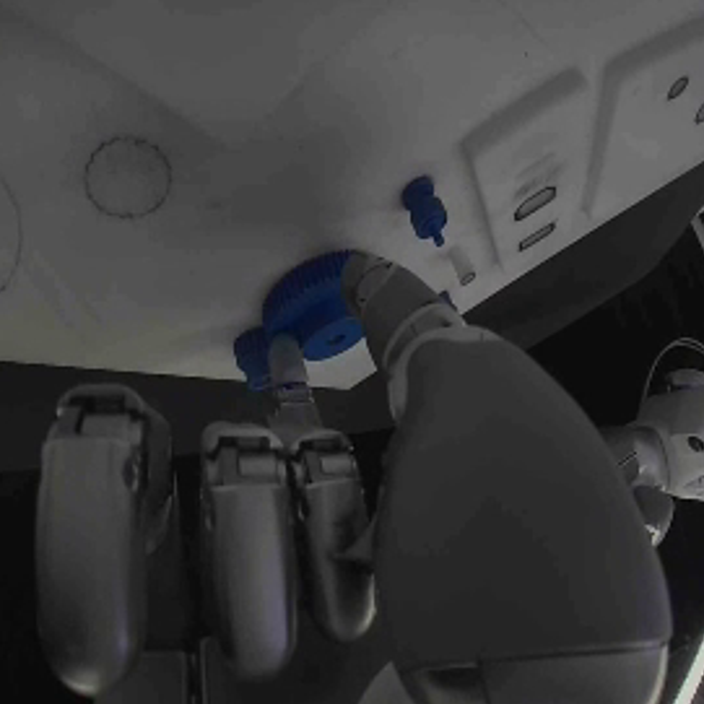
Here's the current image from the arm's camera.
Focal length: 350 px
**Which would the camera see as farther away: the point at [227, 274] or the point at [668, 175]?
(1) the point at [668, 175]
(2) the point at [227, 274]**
(1) the point at [668, 175]

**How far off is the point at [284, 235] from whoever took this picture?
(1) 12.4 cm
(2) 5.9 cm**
(1) 12.4 cm

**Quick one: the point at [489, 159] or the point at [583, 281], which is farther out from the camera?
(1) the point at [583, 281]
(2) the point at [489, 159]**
(1) the point at [583, 281]

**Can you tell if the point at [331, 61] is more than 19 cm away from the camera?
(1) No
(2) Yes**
(1) No

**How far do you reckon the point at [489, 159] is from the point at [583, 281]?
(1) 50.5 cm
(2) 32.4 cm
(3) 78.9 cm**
(2) 32.4 cm

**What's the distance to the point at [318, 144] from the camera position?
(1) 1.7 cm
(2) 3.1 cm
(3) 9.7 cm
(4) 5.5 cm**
(3) 9.7 cm

